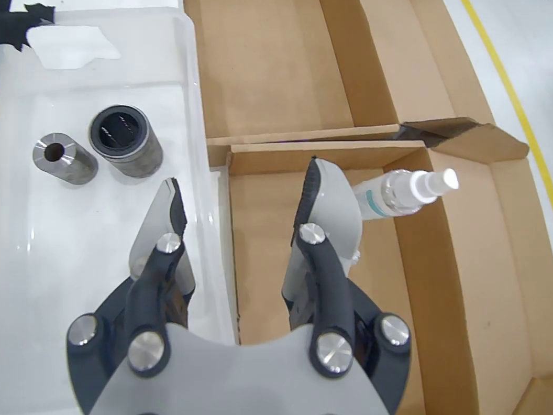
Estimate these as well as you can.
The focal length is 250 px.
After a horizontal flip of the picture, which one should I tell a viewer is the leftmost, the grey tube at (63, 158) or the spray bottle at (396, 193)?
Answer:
the spray bottle
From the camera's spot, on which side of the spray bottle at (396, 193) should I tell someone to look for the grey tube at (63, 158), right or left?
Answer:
left
